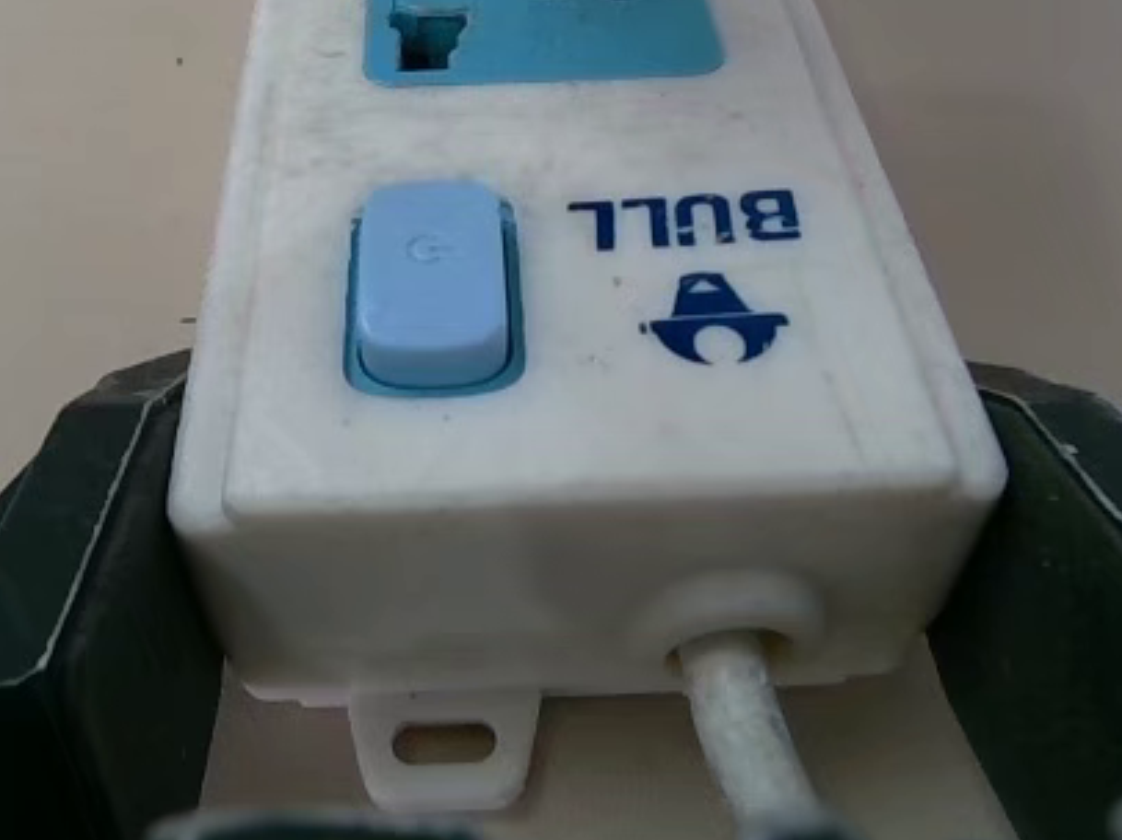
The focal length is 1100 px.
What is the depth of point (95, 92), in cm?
15.2
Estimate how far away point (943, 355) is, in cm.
7.4
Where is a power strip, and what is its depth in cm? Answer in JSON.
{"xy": [578, 382], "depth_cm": 7.3}
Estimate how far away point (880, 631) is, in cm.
7.9
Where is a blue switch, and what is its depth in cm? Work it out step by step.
Pixel: (432, 294)
Edge pixels: (352, 285), (512, 285)
Size in pixels = 512 - 352 = 160 px
Real size: about 1.1 cm
Distance from the camera = focal length * real size / size in pixels = 1100 * 1.1 / 160 = 7.6 cm
